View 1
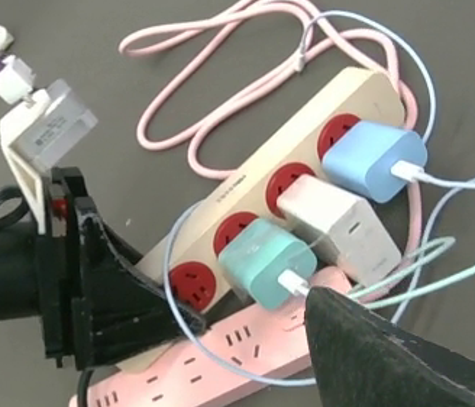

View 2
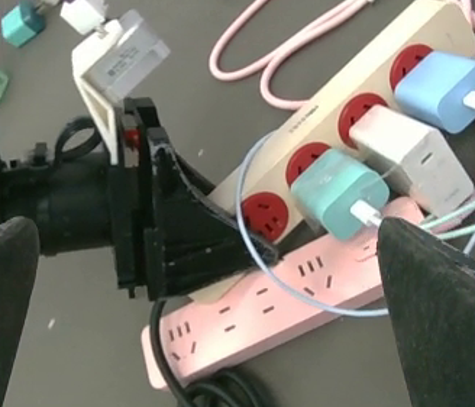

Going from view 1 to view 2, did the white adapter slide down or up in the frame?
up

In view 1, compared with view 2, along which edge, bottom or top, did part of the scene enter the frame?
top

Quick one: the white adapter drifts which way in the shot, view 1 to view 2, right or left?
right

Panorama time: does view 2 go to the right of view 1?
no

